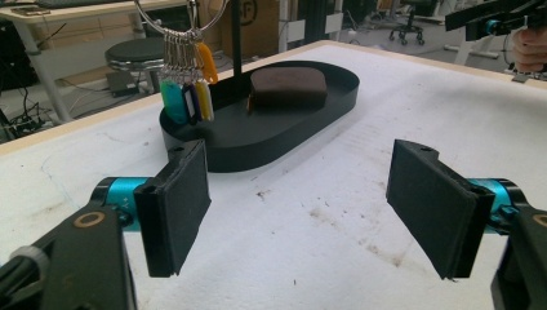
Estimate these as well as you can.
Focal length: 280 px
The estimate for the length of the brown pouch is 10.3cm.
